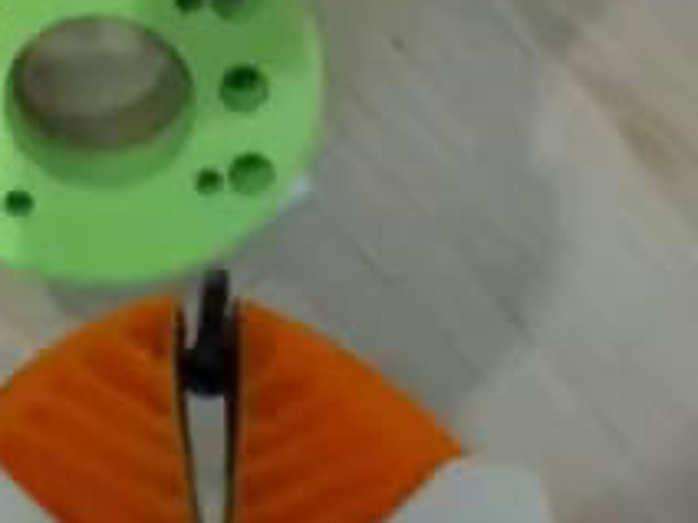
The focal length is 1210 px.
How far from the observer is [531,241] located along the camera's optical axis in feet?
0.968

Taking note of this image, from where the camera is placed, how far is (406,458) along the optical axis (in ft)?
0.559

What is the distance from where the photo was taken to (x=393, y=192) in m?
0.282

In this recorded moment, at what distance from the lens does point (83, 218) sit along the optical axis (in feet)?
0.816

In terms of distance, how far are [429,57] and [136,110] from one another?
0.209 ft

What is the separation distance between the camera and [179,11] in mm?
228

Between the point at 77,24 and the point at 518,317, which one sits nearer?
the point at 77,24

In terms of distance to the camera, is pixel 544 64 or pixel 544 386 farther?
pixel 544 386

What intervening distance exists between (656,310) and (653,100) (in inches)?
2.34

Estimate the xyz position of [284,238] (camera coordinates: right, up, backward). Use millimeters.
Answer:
(-15, 5, -283)

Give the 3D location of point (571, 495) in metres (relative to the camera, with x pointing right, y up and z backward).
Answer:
(0.060, -0.065, -0.343)

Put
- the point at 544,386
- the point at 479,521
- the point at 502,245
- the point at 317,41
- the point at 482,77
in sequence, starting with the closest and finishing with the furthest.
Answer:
1. the point at 479,521
2. the point at 317,41
3. the point at 482,77
4. the point at 502,245
5. the point at 544,386

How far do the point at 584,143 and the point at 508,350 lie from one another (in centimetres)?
5.9

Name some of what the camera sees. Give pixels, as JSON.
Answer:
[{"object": "thin dark screw", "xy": [209, 343]}]

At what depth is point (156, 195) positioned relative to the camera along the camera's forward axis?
0.248 m

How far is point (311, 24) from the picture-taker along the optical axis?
0.236m

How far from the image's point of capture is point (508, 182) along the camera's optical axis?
285 millimetres
